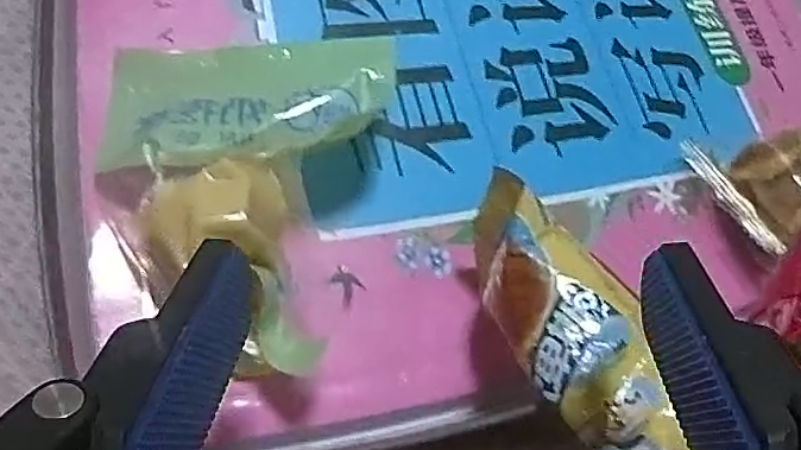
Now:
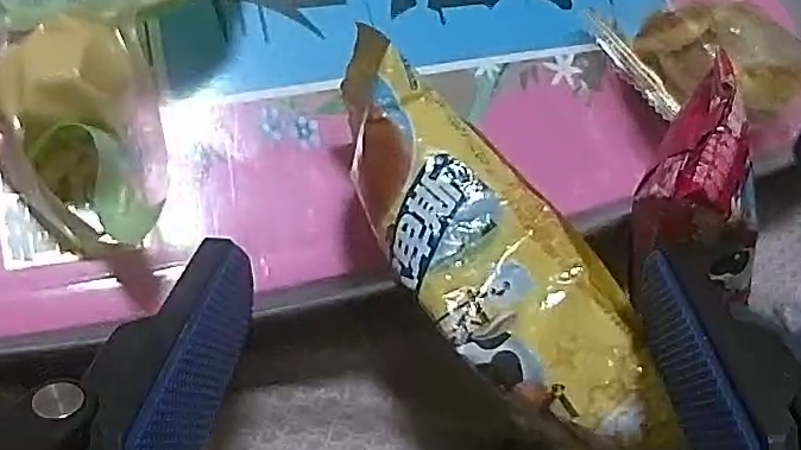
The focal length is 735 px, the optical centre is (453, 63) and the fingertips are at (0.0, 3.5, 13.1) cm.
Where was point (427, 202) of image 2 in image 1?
[565, 326]
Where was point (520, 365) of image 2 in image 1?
out of view
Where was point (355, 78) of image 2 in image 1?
[490, 214]
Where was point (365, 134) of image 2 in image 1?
[502, 267]
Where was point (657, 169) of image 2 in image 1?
[767, 308]
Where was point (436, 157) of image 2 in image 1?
[570, 286]
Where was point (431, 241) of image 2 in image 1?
[571, 360]
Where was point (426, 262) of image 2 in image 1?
[566, 378]
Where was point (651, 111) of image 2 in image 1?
[748, 239]
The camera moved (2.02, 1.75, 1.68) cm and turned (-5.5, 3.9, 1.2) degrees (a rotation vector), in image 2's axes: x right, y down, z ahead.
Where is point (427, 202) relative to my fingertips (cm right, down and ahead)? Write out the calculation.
Same point in image 1: (565, 326)
Lens distortion: too large to triangulate
Estimated depth ≈ 13.0 cm
Right of the camera = (x - centre x) · depth / focal length = (427 - 453) · 13.0 / 735 = -0.5 cm
Down from the camera = (y - centre y) · depth / focal length = (202 - 63) · 13.0 / 735 = 2.5 cm
From the fingertips = (right, down, depth) - fingertips = (-0.5, 2.5, 13.0) - (0.0, 3.5, 13.1) = (-0.5, -1.0, -0.1) cm
Between the fingers? yes
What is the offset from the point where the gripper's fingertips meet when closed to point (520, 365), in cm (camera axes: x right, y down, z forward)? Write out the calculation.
Same point in image 1: out of view, so can't triangulate
Estimated depth ≈ 11.6 cm
Right of the camera ≈ 1.1 cm
Down from the camera ≈ 5.1 cm
From the fingertips = (right, down, depth) - fingertips = (1.1, 5.1, 11.6) - (0.0, 3.5, 13.1) = (1.1, 1.6, -1.5) cm
Between the fingers? maybe
